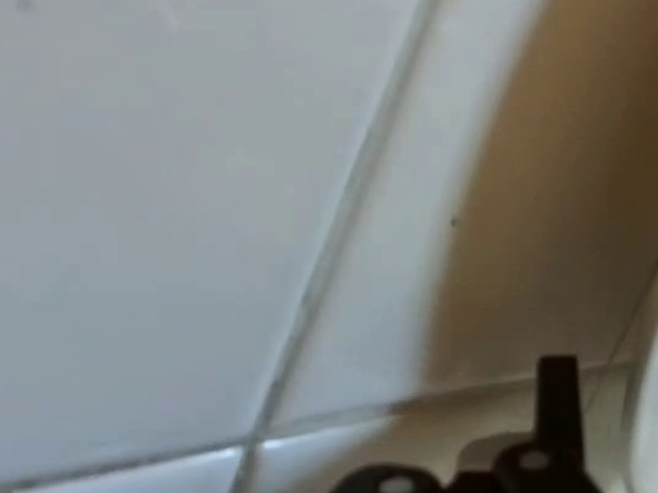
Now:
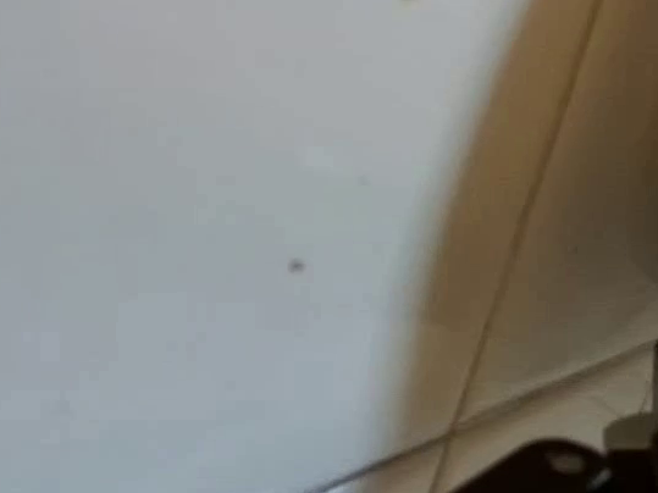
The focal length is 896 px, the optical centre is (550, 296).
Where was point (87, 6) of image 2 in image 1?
out of view
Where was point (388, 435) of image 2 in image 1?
[94, 419]
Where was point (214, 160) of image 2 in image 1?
out of view
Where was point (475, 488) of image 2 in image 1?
on the gripper
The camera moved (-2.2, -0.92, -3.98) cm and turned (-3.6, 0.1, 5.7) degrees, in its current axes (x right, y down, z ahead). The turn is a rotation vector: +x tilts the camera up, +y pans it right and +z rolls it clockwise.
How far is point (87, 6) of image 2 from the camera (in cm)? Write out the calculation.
Same point in image 1: out of view, so can't triangulate
Depth ≈ 6.8 cm
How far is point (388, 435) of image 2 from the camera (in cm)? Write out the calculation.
Same point in image 1: (94, 419)
Lens distortion: small
Without the rotation = (94, 419) rotated by (3.6, -0.1, -5.7) degrees = (107, 407)
Parallax in x = 107 − 388 = -281 px
Pixels from centre = 107 − 550 = -443 px
Depth = (focal length × move right − pixels from centre × move ahead) / parallax = (896 × (-2.2) − (-443) × (-3.98)) / (-281) = (-1971.2 − 1763.14) / (-281) = -3734.34 / (-281) = 13.3 cm
